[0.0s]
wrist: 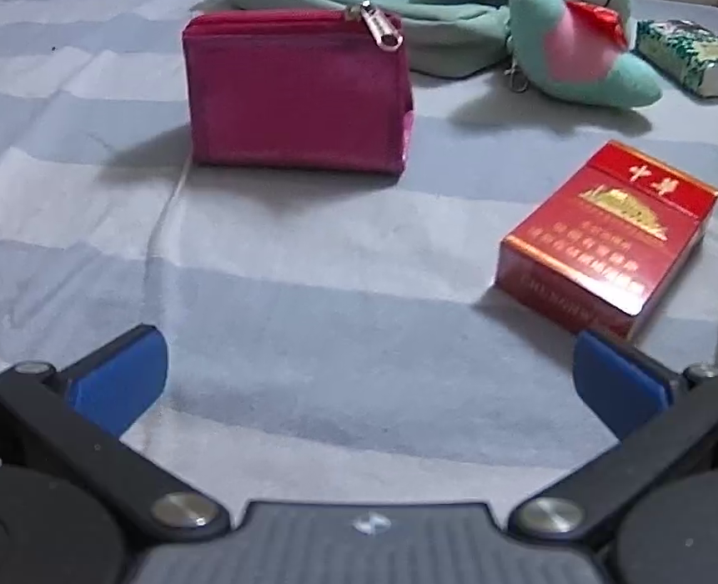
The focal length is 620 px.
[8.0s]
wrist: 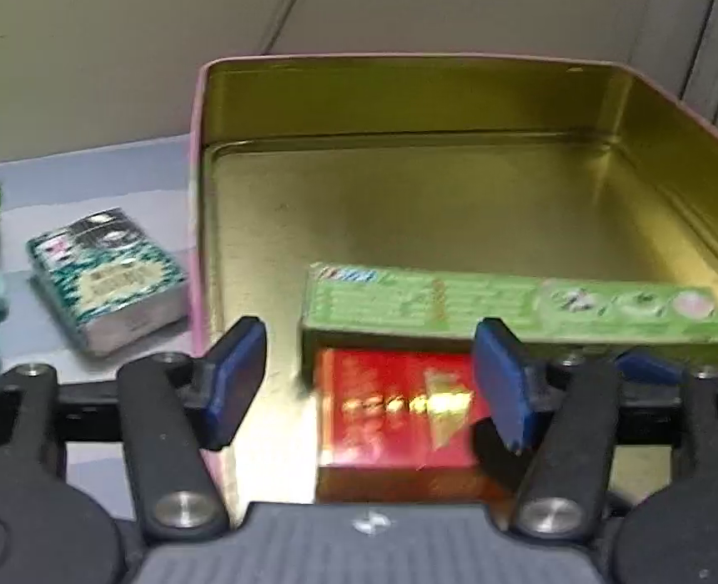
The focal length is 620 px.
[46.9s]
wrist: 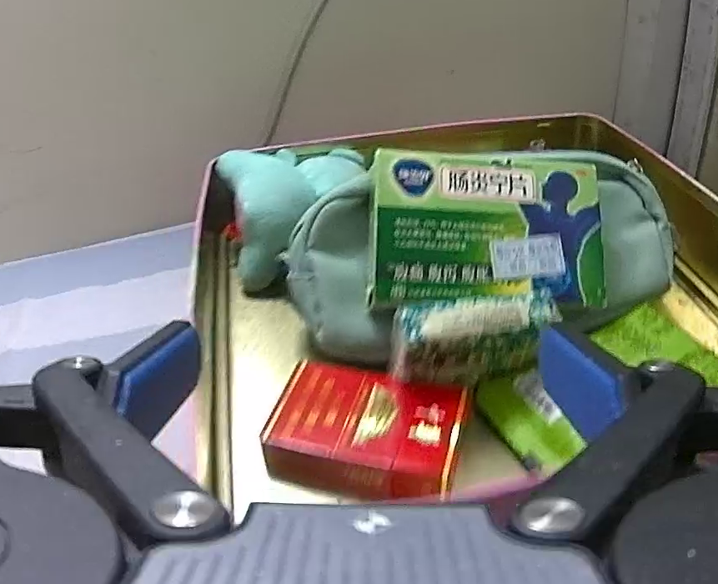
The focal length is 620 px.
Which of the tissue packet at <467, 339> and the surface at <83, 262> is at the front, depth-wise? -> tissue packet at <467, 339>
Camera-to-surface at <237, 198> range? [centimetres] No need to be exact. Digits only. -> 38
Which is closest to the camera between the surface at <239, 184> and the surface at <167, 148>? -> surface at <239, 184>
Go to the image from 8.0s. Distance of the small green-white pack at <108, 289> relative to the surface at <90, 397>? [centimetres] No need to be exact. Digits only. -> 17
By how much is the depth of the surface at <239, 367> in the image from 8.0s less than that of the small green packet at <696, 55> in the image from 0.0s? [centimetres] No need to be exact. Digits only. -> 18
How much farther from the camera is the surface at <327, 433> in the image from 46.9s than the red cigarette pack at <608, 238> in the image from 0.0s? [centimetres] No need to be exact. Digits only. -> 7
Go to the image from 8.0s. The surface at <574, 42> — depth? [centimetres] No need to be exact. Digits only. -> 50
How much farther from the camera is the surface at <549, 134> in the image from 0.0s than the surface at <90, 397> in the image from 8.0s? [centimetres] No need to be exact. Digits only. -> 18
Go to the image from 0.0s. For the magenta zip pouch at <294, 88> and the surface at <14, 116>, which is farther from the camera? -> surface at <14, 116>
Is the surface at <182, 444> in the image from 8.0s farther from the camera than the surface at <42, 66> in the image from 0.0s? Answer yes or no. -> no
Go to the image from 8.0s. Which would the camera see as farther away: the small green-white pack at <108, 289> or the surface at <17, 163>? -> surface at <17, 163>
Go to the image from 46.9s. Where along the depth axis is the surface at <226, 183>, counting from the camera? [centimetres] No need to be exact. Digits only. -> 39
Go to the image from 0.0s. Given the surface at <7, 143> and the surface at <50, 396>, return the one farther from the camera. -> surface at <7, 143>
